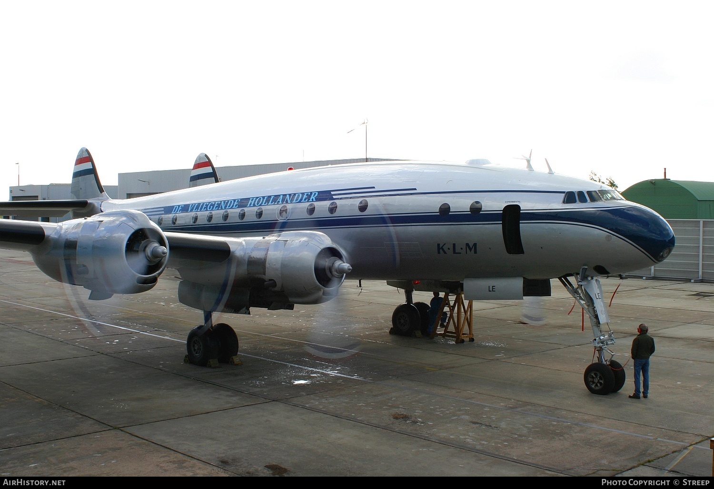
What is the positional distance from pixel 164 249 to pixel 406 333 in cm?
808

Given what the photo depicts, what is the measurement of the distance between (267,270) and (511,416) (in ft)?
17.2

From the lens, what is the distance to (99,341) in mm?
15555

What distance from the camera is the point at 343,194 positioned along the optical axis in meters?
13.2

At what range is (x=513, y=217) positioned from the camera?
11.4m

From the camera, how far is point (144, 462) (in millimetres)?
7293

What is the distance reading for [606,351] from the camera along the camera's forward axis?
1472 centimetres

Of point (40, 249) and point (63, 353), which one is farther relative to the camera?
point (63, 353)

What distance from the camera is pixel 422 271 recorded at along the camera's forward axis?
1285 centimetres

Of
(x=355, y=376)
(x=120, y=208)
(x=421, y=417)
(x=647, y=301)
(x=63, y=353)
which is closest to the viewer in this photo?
(x=421, y=417)

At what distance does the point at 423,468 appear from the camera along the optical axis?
23.4 feet

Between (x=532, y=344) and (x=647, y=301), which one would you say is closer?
(x=532, y=344)

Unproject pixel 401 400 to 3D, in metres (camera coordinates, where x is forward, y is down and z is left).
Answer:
(10.21, 2.64, -0.76)

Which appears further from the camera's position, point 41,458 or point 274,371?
point 274,371

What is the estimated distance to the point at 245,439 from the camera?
821 centimetres

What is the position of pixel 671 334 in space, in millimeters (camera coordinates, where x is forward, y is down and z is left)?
(16547, 2487, -8681)

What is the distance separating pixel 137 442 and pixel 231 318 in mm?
11891

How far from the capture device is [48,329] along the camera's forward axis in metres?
17.3

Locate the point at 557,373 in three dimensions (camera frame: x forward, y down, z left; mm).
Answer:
(12070, 2599, -4025)

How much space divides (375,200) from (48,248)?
6.31 m

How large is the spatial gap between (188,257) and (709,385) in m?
10.2

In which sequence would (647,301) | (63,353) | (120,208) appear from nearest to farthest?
(63,353) < (120,208) < (647,301)

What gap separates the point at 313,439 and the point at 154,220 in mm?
10316
